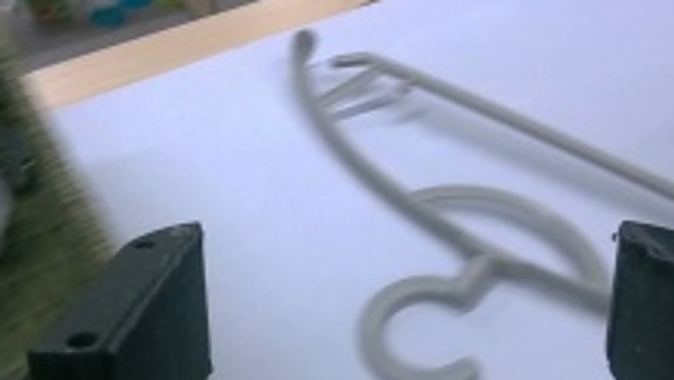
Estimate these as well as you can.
Is the gap between the camera and the surface at column 672, row 114 smaller than 8 inches?
Answer:
Nope.
In the actual world, the surface at column 50, row 47 is how far from the surface at column 485, row 163 (inches)? No need to be exact. Number only.
Answer:
65
Depth of the surface at column 314, row 59 from the viewer (inches)? No need to be exact. Number only.
Answer:
20
Say which is nearer to the lens: the surface at column 194, row 255 or the surface at column 50, row 47.
Answer:
surface at column 194, row 255
What's the distance to the surface at column 513, row 176 from the camera position (inches)? No need to be exact. Number only.
Answer:
16
What's the camera depth reading for the surface at column 485, row 163 (inches)? No need to be exact. Number only.
Answer:
16
What's the depth of the surface at column 249, row 231 in this frame (inches)? No need to be exact. Number only.
Answer:
15
